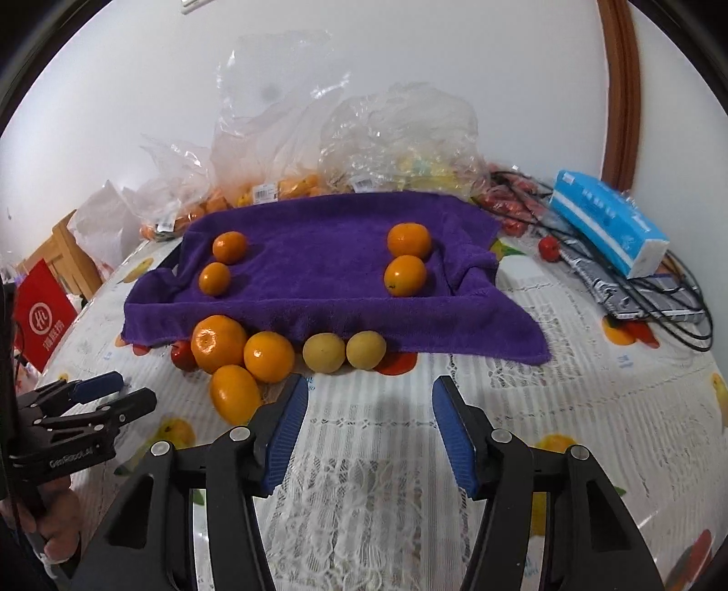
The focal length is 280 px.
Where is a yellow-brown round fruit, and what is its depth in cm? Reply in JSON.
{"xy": [324, 352], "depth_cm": 17.1}
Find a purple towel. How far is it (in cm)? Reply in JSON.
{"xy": [309, 273], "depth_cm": 25.8}
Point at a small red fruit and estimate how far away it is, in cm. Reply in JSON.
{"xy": [180, 353], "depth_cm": 18.0}
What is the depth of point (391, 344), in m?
0.186
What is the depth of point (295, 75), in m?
0.274
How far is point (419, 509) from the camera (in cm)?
11.2
